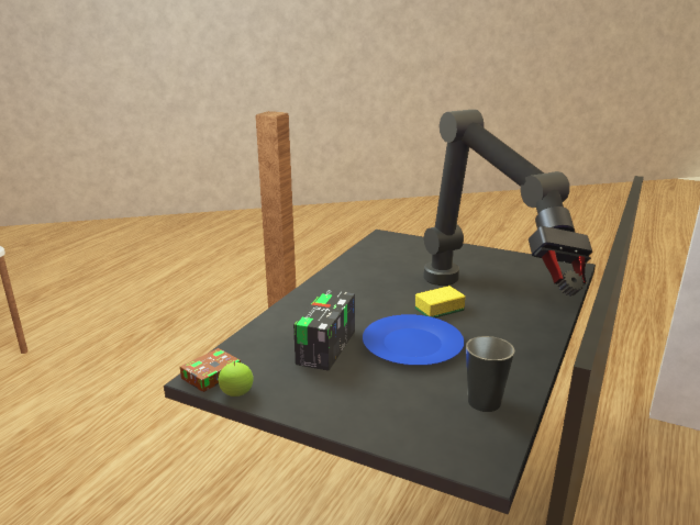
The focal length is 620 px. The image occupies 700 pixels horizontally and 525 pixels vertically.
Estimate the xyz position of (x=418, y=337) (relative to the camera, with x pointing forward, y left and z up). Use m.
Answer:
(1.281, -0.142, -0.157)

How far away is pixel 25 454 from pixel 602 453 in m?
1.848

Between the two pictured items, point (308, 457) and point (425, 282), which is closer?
point (425, 282)

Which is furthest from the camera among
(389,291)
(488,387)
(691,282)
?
(691,282)

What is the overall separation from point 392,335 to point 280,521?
2.464 feet

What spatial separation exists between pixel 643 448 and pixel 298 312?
4.266ft

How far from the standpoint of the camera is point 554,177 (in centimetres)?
127.8

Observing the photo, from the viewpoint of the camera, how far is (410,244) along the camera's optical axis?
1.790m

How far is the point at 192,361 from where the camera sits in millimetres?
1150

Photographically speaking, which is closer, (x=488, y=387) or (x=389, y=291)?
(x=488, y=387)

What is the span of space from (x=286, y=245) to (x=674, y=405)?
158.4 cm

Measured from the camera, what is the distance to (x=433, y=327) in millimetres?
1310

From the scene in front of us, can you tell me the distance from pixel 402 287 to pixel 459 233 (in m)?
0.190

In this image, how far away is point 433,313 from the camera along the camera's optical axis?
136.1 cm

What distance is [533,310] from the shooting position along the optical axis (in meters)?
1.404

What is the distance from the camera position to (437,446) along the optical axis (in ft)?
3.182

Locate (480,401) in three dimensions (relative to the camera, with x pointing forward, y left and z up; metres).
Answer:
(1.045, -0.222, -0.236)

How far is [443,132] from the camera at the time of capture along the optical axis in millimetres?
1385

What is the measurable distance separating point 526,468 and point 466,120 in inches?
44.32

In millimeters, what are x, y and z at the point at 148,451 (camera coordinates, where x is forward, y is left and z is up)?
(1958, 649, -612)

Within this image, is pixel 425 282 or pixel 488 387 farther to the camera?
pixel 425 282

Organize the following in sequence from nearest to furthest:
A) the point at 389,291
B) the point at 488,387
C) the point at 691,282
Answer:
1. the point at 488,387
2. the point at 389,291
3. the point at 691,282

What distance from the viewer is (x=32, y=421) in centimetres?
210.4
